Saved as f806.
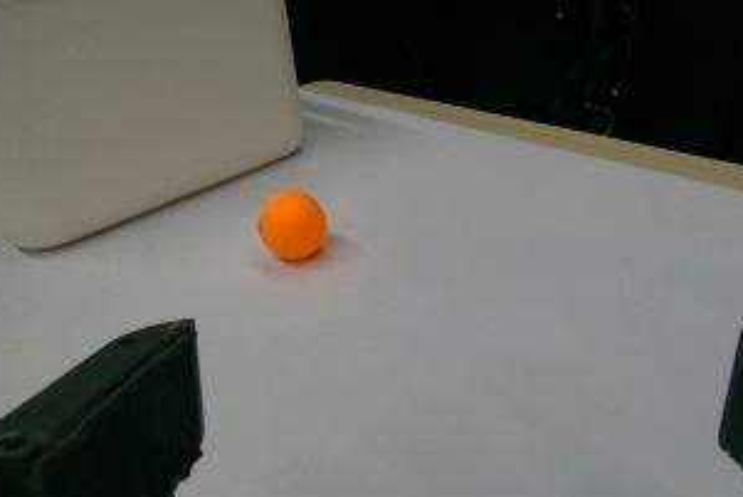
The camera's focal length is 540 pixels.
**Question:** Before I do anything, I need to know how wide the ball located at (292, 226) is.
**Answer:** 38 mm

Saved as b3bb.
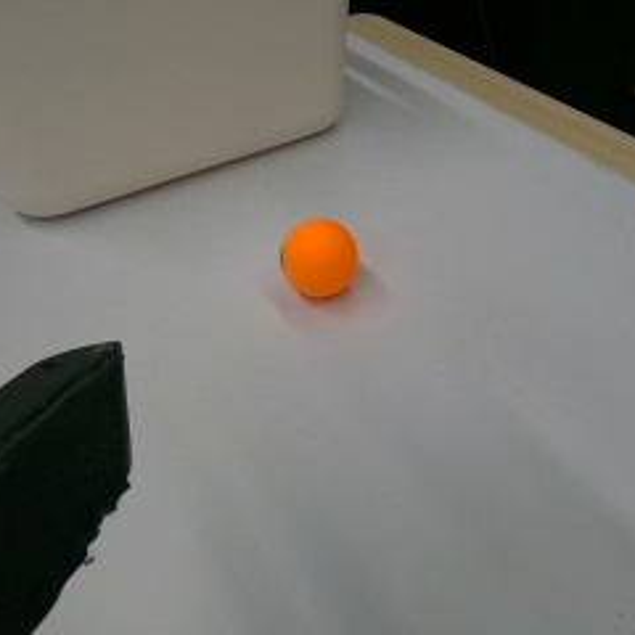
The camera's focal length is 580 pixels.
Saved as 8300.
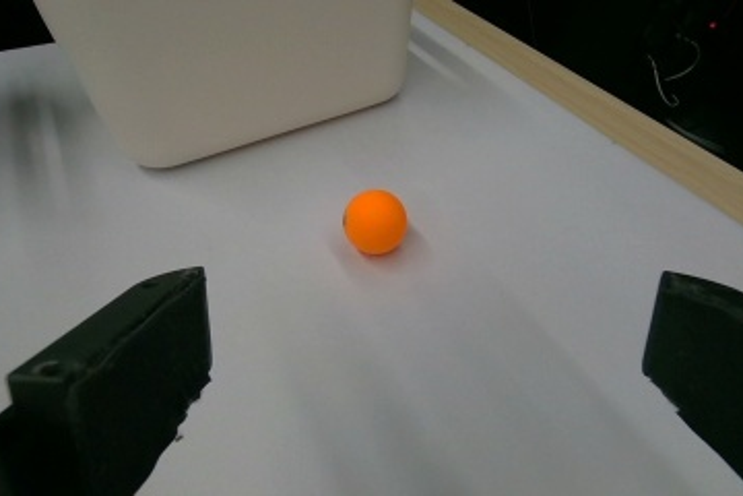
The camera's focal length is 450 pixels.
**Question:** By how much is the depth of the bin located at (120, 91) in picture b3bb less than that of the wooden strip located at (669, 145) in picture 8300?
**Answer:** 75 mm

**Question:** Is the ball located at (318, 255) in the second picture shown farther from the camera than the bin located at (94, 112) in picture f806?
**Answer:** no

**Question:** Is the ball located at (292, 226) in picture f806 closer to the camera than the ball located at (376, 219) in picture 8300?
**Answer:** no

